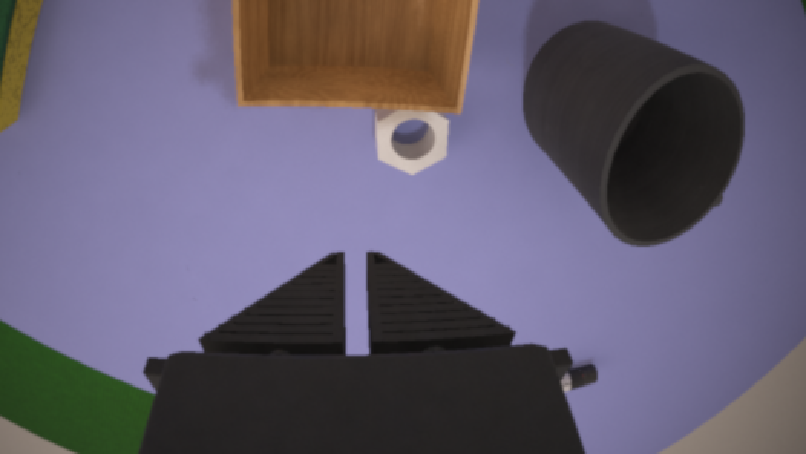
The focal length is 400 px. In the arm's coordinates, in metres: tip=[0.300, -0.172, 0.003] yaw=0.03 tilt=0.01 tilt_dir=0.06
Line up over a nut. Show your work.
Nut: at (416, 151)
Going straight down, the gripper lands at: (351, 151)
Gap right in the image ≈ 0.031 m
Gap up in the image ≈ 0.004 m
Image right, in the arm's axes = (cos(yaw), sin(yaw)) = (cos(0.03), sin(0.03)) = (1.000, 0.030)
Image up, in the arm's axes = (-sin(yaw), cos(yaw)) = (-0.030, 1.000)
Move = gap right × image right + gap up × image up = 0.031 × (1.000, 0.030) + 0.004 × (-0.030, 1.000) = (0.031, 0.005) m
Goal = tip + move = (0.300, -0.172) + (0.031, 0.005) = (0.331, -0.167) m
Distance to move = √(0.031² + 0.005²) = 0.031 m
Lined up before the move (within 0.02 m)? 0.031 ≥ 0.02, so no
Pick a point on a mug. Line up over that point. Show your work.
Mug: at (658, 144)
Going straight down, the gripper lands at: (351, 151)
Gap right in the image ≈ 0.162 m
Gap up in the image ≈ 0.022 m
Image right, in the arm's axes = (cos(yaw), sin(yaw)) = (cos(0.03), sin(0.03)) = (1.000, 0.030)
Image up, in the arm's axes = (-sin(yaw), cos(yaw)) = (-0.030, 1.000)
Move = gap right × image right + gap up × image up = 0.162 × (1.000, 0.030) + 0.022 × (-0.030, 1.000) = (0.161, 0.027) m
Goal = tip + move = (0.300, -0.172) + (0.161, 0.027) = (0.461, -0.145) m
Distance to move = √(0.161² + 0.027²) = 0.163 m
Lined up before the move (within 0.02 m)? 0.163 ≥ 0.02, so no
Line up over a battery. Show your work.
Battery: at (579, 378)
Going straight down, the gripper lands at: (351, 151)
Gap right in the image ≈ 0.213 m
Gap up in the image ≈ -0.225 m
Image right, in the arm's axes = (cos(yaw), sin(yaw)) = (cos(0.03), sin(0.03)) = (1.000, 0.030)
Image up, in the arm's axes = (-sin(yaw), cos(yaw)) = (-0.030, 1.000)
Move = gap right × image right + gap up × image up = 0.213 × (1.000, 0.030) + (-0.225) × (-0.030, 1.000) = (0.220, -0.219) m
Goal = tip + move = (0.300, -0.172) + (0.220, -0.219) = (0.520, -0.391) m
Distance to move = √(0.220² + (-0.219)²) = 0.310 m
Lined up before the move (within 0.02 m)? 0.310 ≥ 0.02, so no
